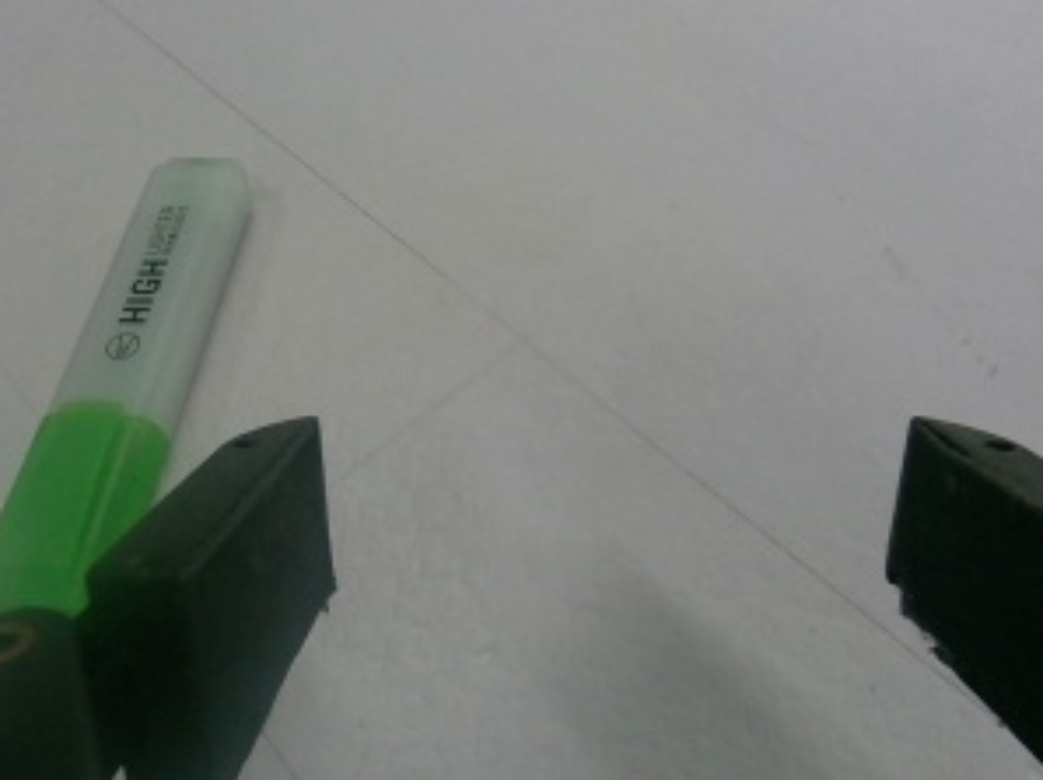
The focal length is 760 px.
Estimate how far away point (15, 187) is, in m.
0.210
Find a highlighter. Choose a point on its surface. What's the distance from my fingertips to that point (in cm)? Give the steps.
Where the fingertips would meet: at (601, 463), depth ≈ 11.2 cm
Highlighter: at (131, 383), depth ≈ 15.6 cm
Ahead = object depth - fingertip depth = 15.6 - 11.2 = 4.4 cm
Right of the fingertips ≈ -9.3 cm
Down from the fingertips ≈ -1.4 cm
Total distance = sqrt(ahead^2 + right^2 + down^2) = sqrt(4.4^2 + (-9.3)^2 + (-1.4)^2) = 10.4 cm
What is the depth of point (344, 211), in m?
0.203
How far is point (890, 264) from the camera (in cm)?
19.3
